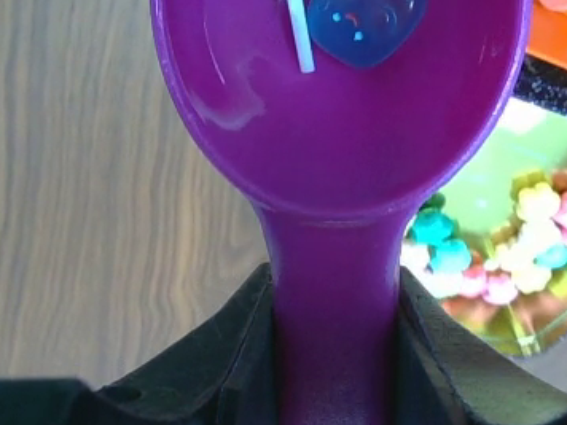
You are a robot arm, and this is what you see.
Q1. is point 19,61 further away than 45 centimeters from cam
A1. no

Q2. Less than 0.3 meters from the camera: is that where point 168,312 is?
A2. no

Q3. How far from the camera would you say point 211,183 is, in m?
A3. Roughly 0.319 meters.

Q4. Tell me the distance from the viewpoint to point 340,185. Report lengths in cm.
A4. That's 10.2 centimeters.

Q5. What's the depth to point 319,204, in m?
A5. Maybe 0.101 meters.

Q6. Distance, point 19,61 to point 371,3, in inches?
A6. Around 7.8 inches.

